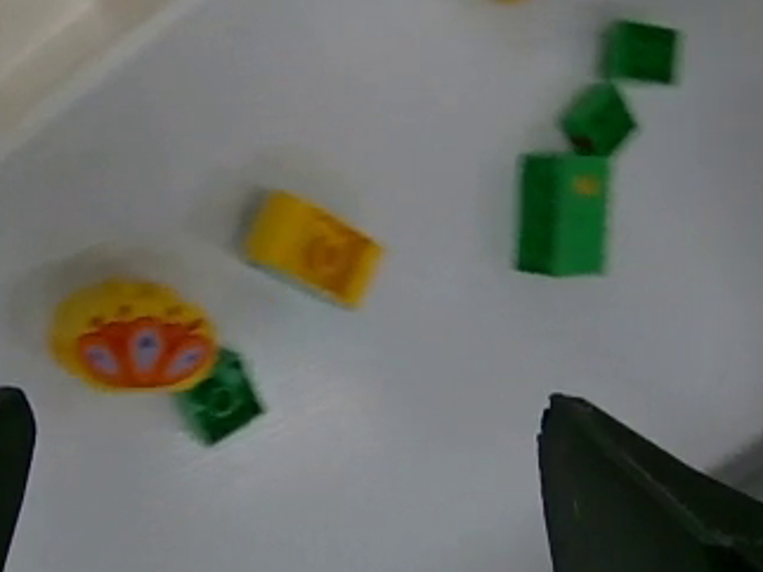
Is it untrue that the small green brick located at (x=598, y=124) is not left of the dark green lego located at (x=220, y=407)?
no
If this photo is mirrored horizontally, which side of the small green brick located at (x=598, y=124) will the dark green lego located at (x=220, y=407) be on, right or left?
right
